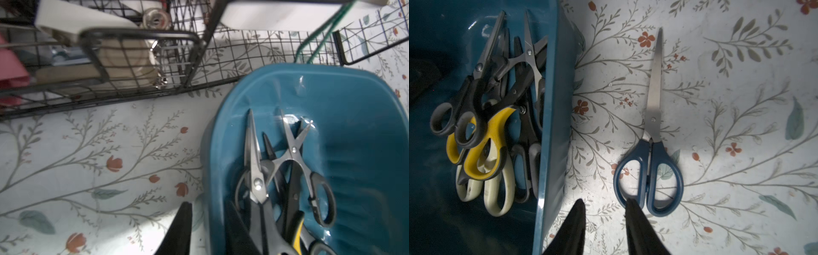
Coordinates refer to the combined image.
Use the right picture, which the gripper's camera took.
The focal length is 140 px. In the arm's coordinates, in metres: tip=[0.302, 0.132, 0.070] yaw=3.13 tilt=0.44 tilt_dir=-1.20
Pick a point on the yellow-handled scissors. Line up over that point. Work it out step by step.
Yellow-handled scissors: pixel (490, 136)
Where the gripper would land: (617, 174)
Error right in the picture: about -0.134 m
Error up in the picture: about 0.034 m
Picture right, in the arm's axes = (cos(yaw), sin(yaw)) = (cos(3.13), sin(3.13)) = (-1.000, 0.012)
Picture up, in the arm's axes = (-sin(yaw), cos(yaw)) = (-0.012, -1.000)
Move = error right * picture right + error up * picture up = -0.134 * (-1.000, 0.012) + 0.034 * (-0.012, -1.000) = (0.134, -0.036) m
Goal = tip + move = (0.302, 0.132) + (0.134, -0.036) = (0.436, 0.096) m
Length of the move = sqrt(0.134^2 + (-0.036)^2) = 0.139 m
Lined up before moving (within 0.02 m)? 0.139 >= 0.02, so no
